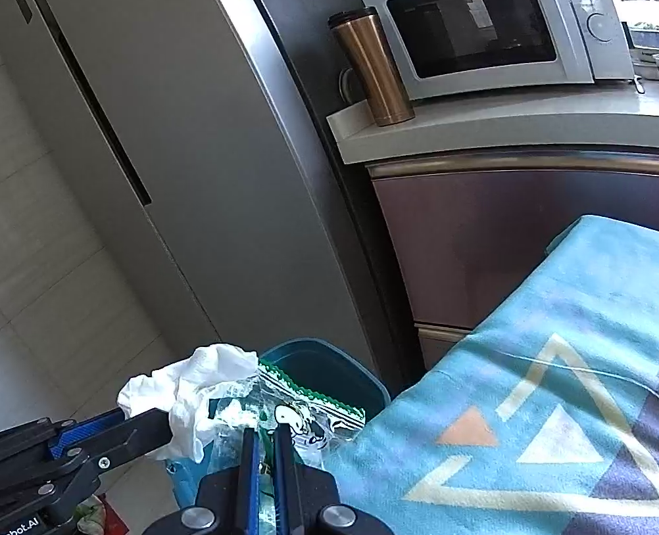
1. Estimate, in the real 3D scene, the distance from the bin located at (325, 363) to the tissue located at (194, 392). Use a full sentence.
The distance of the bin located at (325, 363) from the tissue located at (194, 392) is about 25.5 centimetres.
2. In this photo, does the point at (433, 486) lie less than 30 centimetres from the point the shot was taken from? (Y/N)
Y
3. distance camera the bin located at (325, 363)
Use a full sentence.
Looking through the camera, the bin located at (325, 363) is about 40.9 centimetres away.
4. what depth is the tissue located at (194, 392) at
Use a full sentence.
Relative to the camera, the tissue located at (194, 392) sits at a depth of 16.4 centimetres.
